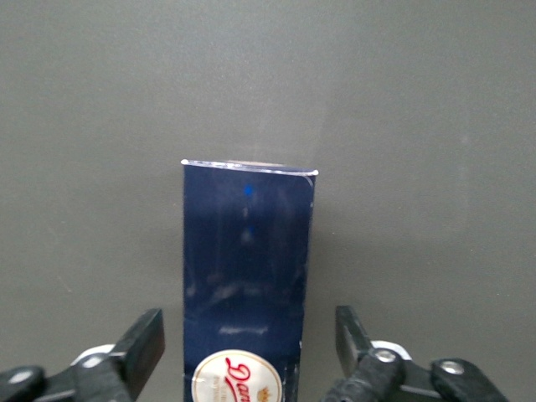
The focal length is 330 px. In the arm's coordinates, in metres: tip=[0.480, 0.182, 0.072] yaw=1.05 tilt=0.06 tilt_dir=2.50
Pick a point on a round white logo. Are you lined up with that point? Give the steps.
Round white logo: pixel (231, 376)
Where the gripper would land: (246, 309)
Offset right in the image ≈ -0.005 m
Offset up in the image ≈ -0.012 m
Image right, in the arm's axes = (cos(yaw), sin(yaw)) = (cos(1.05), sin(1.05)) = (0.498, 0.867)
Image up, in the arm's axes = (-sin(yaw), cos(yaw)) = (-0.867, 0.498)
Move = offset right · image right + offset up · image up = -0.005 · (0.498, 0.867) + (-0.012) · (-0.867, 0.498) = (0.008, -0.010) m
Target = tip + move = (0.480, 0.182) + (0.008, -0.010) = (0.488, 0.172) m
Length of the move = √(0.008² + (-0.010)²) = 0.013 m
Lined up (within 0.02 m)? 0.013 < 0.02, so yes
